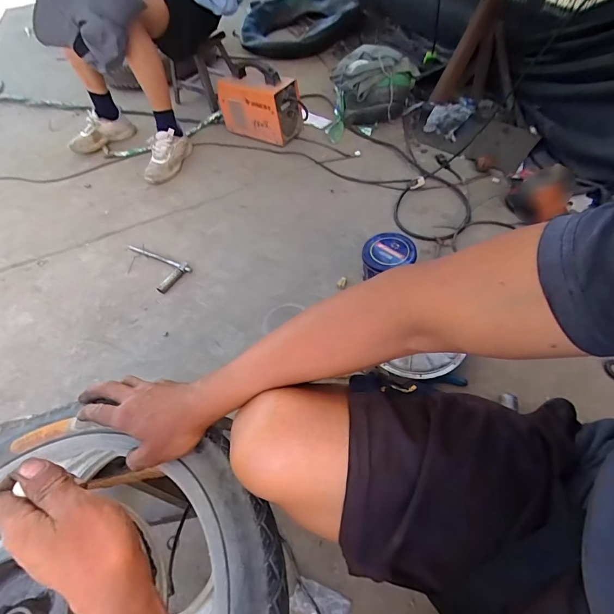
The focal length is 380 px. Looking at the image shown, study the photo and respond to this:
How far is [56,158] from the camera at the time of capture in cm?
133.0

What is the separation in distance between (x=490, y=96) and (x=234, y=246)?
0.73 m

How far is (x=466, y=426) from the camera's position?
0.38 m

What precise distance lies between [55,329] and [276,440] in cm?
85.5

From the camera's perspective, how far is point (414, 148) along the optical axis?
1.04 meters

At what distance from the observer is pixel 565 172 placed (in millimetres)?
857

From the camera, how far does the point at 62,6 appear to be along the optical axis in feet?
2.98

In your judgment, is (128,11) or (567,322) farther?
(128,11)

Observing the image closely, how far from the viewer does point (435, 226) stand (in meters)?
0.95

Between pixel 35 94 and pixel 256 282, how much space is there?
154.0 cm

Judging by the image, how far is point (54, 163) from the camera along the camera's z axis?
4.329ft

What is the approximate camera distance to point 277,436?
34.0cm

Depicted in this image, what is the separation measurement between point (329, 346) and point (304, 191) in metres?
0.82

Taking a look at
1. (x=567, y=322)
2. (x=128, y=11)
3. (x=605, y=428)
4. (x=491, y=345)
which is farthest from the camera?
(x=128, y=11)

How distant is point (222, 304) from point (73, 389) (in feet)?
1.23

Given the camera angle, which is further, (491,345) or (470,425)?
(470,425)

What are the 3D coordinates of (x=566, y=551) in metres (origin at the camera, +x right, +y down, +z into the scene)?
(0.220, 0.208, 0.321)

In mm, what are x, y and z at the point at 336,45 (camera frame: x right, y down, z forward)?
(84, -743, 1077)

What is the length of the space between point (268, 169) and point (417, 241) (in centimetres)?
50.8

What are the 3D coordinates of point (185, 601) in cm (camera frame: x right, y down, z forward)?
(-18.7, 45.6, 58.5)

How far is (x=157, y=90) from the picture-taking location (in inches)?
42.76

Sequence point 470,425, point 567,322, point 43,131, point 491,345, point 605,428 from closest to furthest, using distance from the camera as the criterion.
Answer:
point 567,322 < point 491,345 < point 470,425 < point 605,428 < point 43,131
